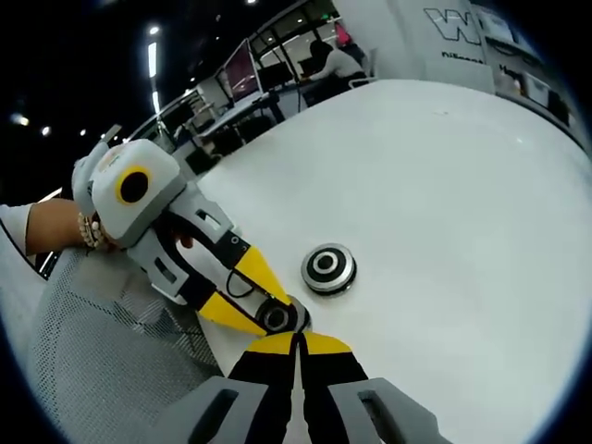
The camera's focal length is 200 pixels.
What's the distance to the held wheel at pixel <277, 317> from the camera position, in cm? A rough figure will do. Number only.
13

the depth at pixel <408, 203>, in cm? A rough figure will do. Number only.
18

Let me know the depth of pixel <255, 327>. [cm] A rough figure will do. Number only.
12

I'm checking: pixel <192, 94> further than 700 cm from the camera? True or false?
false

